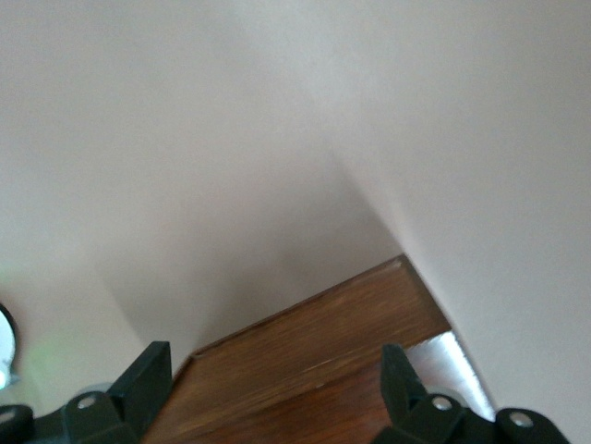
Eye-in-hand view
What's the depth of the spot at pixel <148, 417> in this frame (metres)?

0.127

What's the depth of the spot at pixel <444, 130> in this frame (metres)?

0.438

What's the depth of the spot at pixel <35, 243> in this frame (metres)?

0.532

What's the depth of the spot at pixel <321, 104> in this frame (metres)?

0.450

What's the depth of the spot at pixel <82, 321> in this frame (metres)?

0.548

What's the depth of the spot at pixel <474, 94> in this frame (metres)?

0.427

